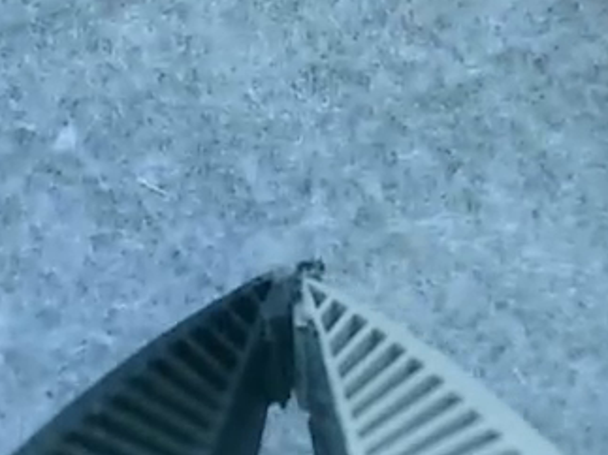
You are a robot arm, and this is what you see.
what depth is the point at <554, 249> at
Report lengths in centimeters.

13.9

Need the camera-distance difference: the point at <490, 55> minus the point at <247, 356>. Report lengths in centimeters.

3.3

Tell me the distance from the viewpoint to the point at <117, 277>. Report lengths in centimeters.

15.6

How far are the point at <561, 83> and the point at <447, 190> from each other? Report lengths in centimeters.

2.6

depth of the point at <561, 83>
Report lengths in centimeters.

13.8

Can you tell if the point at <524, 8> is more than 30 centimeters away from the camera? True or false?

False.

